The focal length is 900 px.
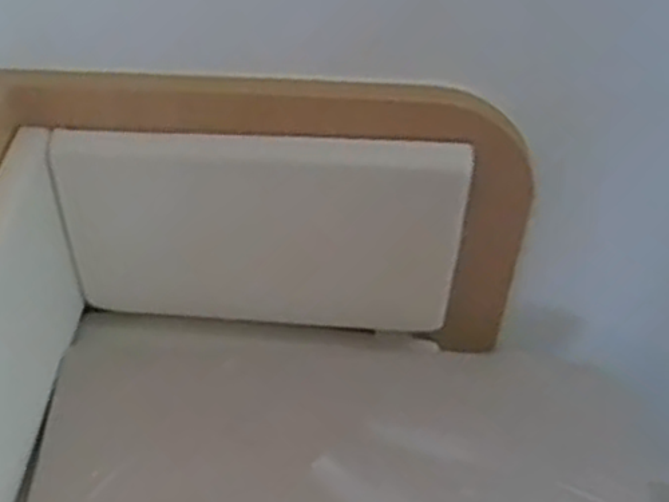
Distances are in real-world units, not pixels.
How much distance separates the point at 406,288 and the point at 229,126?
1.191ft

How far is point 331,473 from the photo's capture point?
3.954 ft

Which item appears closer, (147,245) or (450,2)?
(450,2)

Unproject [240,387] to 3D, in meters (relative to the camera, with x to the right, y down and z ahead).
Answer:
(-0.135, 0.192, 1.258)

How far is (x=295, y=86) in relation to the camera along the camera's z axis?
3.921ft

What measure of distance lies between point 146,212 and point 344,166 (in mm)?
293

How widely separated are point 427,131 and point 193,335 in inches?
18.20

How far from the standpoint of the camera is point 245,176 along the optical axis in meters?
1.27

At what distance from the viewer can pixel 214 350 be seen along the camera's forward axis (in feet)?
4.33

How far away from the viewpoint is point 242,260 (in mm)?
1354

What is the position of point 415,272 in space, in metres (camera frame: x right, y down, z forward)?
(0.112, 0.033, 1.353)

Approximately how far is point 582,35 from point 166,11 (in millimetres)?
570

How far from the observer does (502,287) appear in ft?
4.56

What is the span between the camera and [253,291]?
1373 millimetres

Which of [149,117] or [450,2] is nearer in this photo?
[450,2]

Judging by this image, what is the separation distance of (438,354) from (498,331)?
98 mm

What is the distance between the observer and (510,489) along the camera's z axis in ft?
3.97

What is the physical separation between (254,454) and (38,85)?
579 mm

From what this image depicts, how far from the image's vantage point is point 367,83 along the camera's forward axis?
46.40 inches

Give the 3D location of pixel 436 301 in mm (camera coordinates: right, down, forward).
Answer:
(147, 77, 1384)
